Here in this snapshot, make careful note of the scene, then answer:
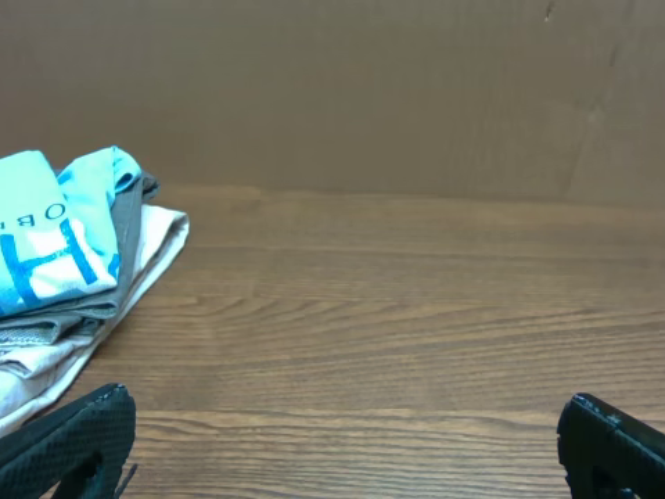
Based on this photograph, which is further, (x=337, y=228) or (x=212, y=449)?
(x=337, y=228)

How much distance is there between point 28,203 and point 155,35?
0.896ft

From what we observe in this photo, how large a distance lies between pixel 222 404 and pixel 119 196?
0.666 ft

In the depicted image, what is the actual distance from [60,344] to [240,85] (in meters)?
0.36

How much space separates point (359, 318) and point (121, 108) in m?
0.40

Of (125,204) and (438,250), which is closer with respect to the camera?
(125,204)

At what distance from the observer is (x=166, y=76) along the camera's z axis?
53.2 cm

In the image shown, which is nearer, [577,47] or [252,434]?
[252,434]

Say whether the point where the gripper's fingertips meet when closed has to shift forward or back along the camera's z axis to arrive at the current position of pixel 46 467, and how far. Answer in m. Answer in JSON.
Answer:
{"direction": "back", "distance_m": 0.025}

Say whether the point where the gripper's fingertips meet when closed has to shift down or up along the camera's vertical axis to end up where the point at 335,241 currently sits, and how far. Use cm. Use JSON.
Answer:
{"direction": "up", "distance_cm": 4.2}

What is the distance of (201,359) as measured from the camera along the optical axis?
0.33 metres

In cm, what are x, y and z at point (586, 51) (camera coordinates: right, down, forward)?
(30.6, -23.7, 52.4)

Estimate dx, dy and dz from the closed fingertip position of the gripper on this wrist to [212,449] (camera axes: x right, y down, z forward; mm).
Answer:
(-74, 85, 175)

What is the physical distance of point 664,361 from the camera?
35.6 centimetres

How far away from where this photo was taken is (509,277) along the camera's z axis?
0.45 meters

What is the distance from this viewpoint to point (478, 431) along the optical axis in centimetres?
28.9

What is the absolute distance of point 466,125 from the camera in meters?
0.57

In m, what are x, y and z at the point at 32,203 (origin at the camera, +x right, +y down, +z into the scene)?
(-0.213, -0.033, 0.327)

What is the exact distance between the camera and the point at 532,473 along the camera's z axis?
265 millimetres

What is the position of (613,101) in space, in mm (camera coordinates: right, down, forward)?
(359, -189, 556)

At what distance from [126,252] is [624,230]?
22.66 inches

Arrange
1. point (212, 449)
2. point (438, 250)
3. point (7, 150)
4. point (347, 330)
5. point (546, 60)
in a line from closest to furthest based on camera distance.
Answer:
point (212, 449)
point (347, 330)
point (438, 250)
point (546, 60)
point (7, 150)

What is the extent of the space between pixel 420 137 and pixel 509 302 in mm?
258

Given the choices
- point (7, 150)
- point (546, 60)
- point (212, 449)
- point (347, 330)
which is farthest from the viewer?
point (7, 150)

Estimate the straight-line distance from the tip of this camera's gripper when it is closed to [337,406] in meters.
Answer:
0.22

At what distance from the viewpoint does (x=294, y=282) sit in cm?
42.4

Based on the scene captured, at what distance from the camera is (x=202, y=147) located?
57.9 centimetres
